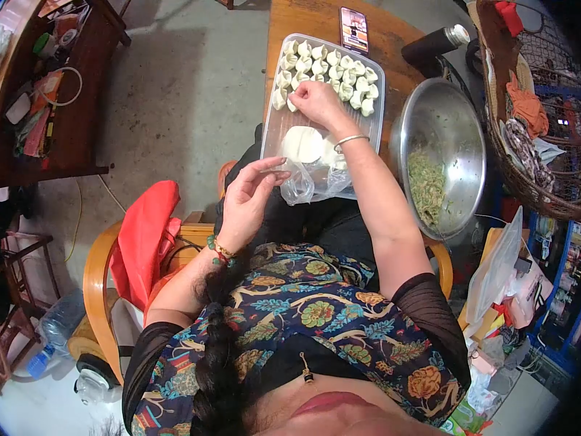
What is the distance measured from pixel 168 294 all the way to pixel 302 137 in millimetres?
383

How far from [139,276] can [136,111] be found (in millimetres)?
756

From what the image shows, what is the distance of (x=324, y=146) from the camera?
43.8 cm

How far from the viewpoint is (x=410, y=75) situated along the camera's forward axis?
0.495 m

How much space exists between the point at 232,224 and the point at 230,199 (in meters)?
0.034

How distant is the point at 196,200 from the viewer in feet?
3.000

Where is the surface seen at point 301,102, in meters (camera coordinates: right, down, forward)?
(0.022, -0.204, 0.361)

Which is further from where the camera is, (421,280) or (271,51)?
(271,51)

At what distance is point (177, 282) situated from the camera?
0.325 meters

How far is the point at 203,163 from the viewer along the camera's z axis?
2.886 feet

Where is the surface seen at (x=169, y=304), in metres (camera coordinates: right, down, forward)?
(-0.200, 0.148, 0.315)

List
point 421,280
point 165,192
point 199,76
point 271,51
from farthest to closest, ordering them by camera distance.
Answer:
point 199,76, point 165,192, point 271,51, point 421,280

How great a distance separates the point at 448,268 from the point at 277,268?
25.79 inches

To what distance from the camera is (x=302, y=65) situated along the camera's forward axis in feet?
1.272

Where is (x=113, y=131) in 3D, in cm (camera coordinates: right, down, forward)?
(-79.8, -39.8, 72.8)

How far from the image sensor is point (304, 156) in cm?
43.0

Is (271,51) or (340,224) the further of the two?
(340,224)

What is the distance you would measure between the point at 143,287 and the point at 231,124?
28.83 inches

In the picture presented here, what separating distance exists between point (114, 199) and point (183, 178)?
0.369m

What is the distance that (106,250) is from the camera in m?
0.406

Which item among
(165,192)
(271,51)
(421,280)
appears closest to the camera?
(421,280)

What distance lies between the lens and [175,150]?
2.736 feet
